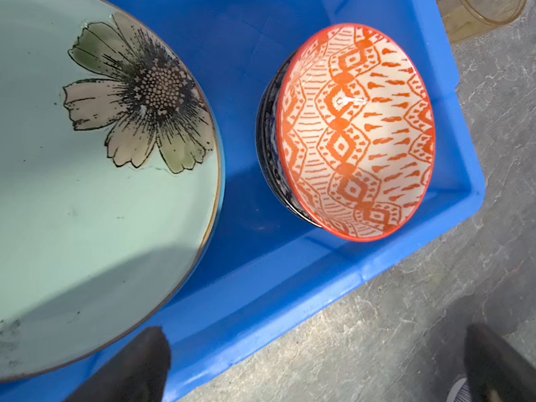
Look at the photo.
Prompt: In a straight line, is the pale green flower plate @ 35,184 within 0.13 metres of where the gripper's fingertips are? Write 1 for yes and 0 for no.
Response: 0

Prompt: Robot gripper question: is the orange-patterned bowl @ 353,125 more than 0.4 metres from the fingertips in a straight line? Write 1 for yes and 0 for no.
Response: 0

